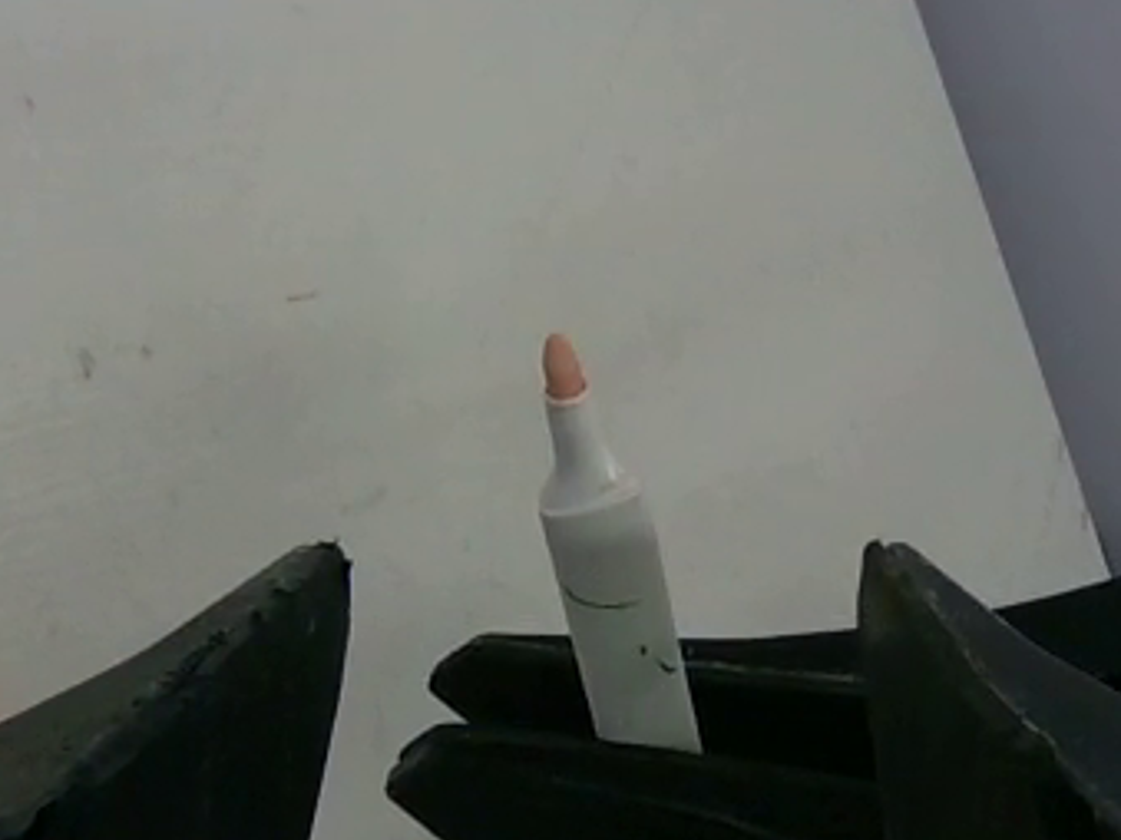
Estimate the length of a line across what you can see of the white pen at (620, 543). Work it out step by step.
Actual span ≈ 1.3 cm
Edge pixels: (554, 560), (657, 534)
Apparent span = √((657 − 554)² + (560 − 534)²) = 106 px
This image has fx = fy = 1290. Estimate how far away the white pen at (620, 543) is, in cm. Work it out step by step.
Distance = focal length × actual span / apparent span = 1290 × 1.3 / 106 = 15.8 cm
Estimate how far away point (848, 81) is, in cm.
58.5
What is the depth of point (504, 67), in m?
0.428
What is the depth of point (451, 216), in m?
0.397
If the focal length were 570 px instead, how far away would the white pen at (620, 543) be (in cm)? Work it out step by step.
Distance = focal length × actual span / apparent span = 570 × 1.3 / 106 = 7.0 cm
